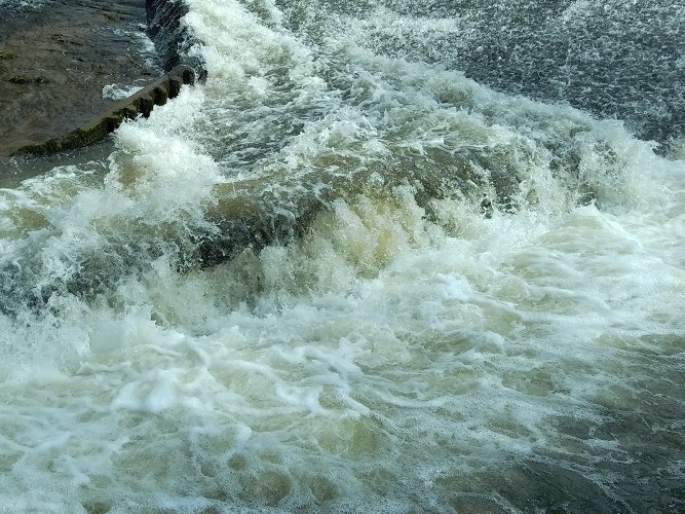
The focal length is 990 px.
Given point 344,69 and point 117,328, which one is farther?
point 344,69

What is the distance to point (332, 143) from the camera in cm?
689

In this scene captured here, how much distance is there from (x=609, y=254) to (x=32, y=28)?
5.92 metres

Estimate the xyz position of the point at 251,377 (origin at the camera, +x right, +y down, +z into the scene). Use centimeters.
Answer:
(-45, 57, 487)

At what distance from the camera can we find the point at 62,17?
31.6 feet

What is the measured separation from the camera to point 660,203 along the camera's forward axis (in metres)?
6.92

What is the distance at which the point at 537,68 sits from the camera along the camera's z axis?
8655 millimetres

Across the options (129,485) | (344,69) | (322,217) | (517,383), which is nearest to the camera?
(129,485)

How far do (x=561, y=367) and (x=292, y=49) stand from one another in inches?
189

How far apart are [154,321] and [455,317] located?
161cm

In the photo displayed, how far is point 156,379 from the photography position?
4787mm

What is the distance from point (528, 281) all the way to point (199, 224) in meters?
1.91

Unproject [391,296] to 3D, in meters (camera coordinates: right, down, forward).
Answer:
(0.26, 0.21, 5.66)

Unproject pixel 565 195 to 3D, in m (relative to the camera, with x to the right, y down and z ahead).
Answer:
(1.46, -0.43, 6.87)

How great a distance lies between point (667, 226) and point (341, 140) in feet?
7.05

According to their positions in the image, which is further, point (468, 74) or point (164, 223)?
point (468, 74)

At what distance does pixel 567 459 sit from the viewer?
14.6ft

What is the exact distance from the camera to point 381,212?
6.15 m

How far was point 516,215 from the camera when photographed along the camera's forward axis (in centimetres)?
664

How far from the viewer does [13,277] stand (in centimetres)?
517

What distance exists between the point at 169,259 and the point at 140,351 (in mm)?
652

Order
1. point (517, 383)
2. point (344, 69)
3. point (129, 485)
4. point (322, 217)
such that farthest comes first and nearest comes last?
point (344, 69) → point (322, 217) → point (517, 383) → point (129, 485)

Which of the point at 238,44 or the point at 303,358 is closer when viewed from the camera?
the point at 303,358
